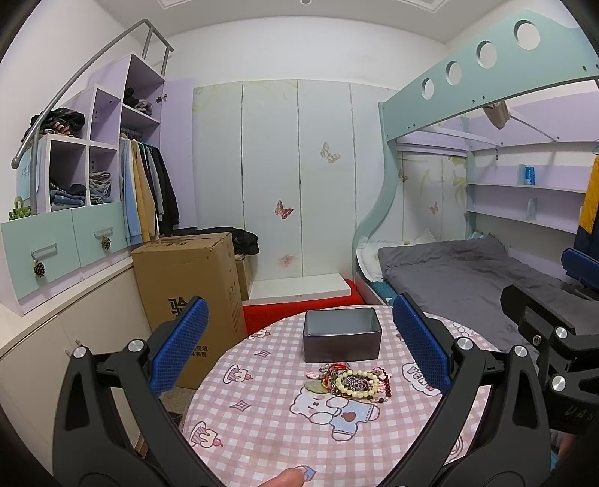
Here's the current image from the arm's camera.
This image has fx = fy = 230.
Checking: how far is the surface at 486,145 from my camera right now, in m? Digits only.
1.36
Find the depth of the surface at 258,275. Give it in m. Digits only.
1.63
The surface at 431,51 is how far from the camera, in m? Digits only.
1.46
